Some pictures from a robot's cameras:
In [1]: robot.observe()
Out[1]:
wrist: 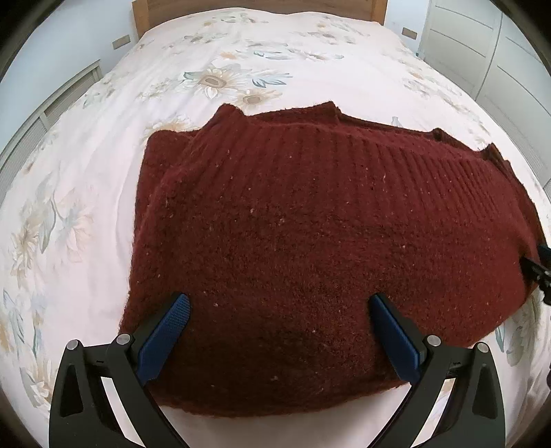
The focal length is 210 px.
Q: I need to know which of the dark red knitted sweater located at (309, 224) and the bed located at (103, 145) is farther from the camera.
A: bed
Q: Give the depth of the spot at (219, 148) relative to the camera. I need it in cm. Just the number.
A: 13.5
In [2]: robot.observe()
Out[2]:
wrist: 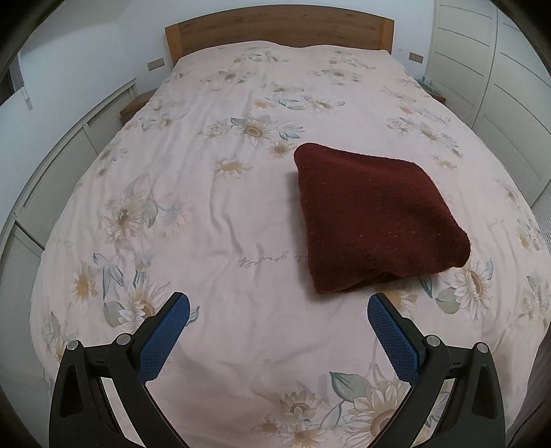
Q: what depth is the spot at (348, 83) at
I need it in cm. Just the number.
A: 72.5
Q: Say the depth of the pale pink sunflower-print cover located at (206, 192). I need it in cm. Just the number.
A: 35.3
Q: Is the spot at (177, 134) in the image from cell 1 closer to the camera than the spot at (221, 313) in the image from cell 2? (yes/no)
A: Yes.
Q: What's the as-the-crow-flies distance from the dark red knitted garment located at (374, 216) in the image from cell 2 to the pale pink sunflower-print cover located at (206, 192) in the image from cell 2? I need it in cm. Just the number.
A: 27.3
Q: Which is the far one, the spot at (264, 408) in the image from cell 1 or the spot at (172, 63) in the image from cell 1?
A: spot at (172, 63) in the image from cell 1
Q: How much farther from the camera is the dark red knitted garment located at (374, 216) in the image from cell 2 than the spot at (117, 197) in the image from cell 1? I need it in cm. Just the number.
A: 9.8
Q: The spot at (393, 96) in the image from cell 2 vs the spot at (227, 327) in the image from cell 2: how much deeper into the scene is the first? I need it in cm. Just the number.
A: 44.1
